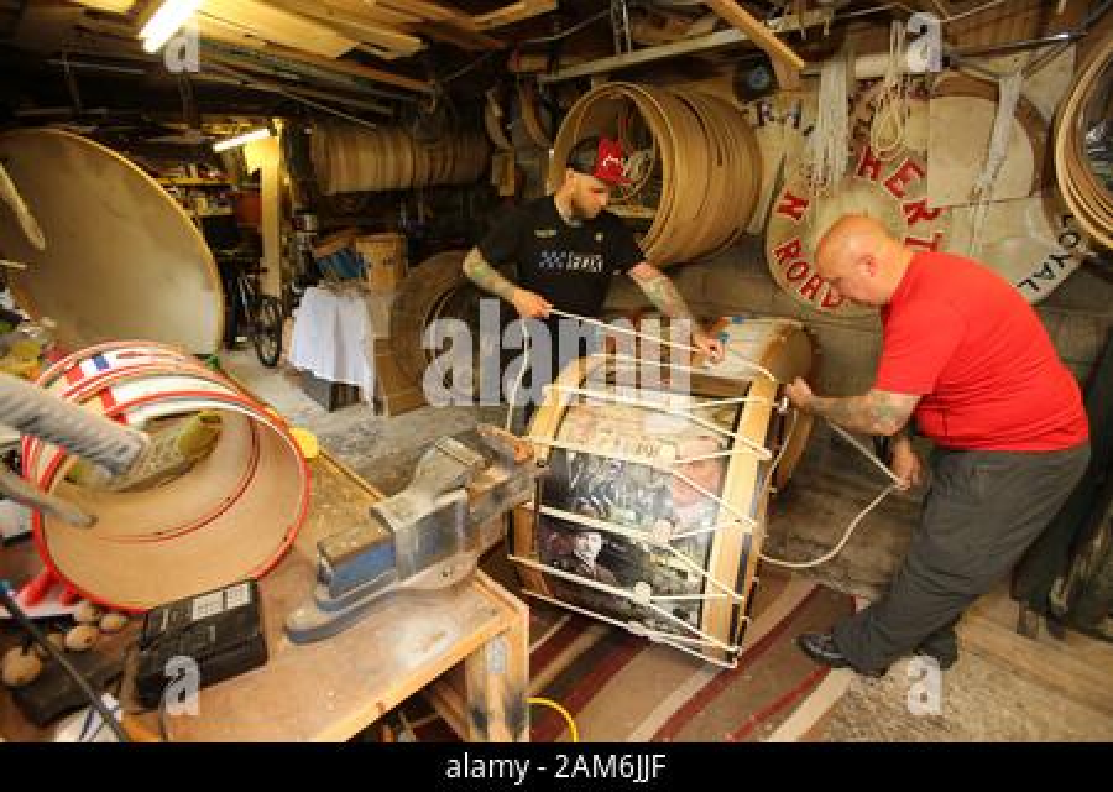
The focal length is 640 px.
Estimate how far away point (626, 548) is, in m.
1.512
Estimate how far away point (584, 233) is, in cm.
227.1
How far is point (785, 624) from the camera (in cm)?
192.4
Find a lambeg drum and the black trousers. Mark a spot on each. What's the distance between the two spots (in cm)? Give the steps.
Lambeg drum: pixel (664, 488), depth: about 148.1 cm
Black trousers: pixel (960, 548), depth: about 155.4 cm
Gap in the image plane: about 75.4 cm
Depth gap = 155.4 - 148.1 = 7.3 cm
Distance = sqrt(gap in the image plane^2 + depth gap^2) = sqrt(75.4^2 + 7.3^2) = 75.8 cm
